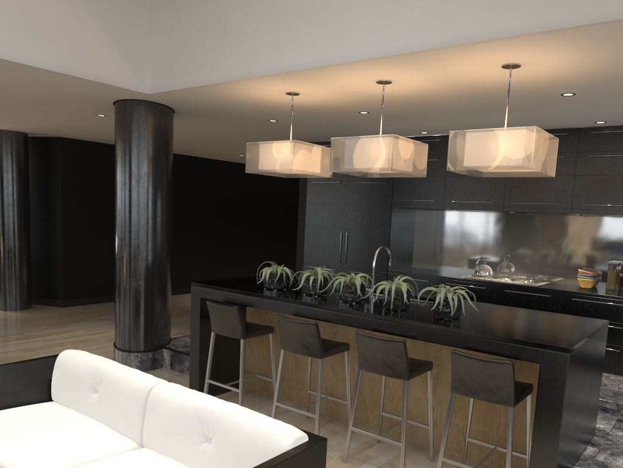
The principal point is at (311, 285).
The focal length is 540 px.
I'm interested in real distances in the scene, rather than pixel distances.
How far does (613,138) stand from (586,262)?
149cm

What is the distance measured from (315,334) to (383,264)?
3.45 m

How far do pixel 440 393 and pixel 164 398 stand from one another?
214 cm

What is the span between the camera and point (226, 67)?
4.31 metres

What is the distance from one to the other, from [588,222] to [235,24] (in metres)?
4.48

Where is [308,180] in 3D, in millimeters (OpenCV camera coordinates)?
(-40, -1514, 7764)

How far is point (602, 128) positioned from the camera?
5.44 m

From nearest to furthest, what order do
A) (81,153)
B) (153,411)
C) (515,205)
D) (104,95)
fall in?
(153,411) < (104,95) < (515,205) < (81,153)

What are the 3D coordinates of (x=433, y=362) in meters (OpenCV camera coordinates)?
(0.91, 0.57, 4.01)

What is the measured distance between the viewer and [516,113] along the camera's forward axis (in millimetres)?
5033

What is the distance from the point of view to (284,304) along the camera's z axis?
4109 millimetres

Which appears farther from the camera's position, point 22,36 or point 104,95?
point 104,95

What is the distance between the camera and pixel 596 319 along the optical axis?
12.5ft

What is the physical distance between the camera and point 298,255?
801 centimetres

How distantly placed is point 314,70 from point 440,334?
6.80 feet

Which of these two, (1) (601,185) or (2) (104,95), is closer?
(2) (104,95)

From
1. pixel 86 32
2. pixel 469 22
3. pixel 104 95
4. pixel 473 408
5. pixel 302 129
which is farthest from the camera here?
pixel 302 129

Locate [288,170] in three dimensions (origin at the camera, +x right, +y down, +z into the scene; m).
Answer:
(-0.19, -0.93, 4.37)

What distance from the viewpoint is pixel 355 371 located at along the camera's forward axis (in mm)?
4452

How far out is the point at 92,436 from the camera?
9.34ft

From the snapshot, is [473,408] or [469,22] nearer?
[469,22]

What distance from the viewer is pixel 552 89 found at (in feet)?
13.4

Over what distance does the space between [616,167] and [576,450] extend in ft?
10.8
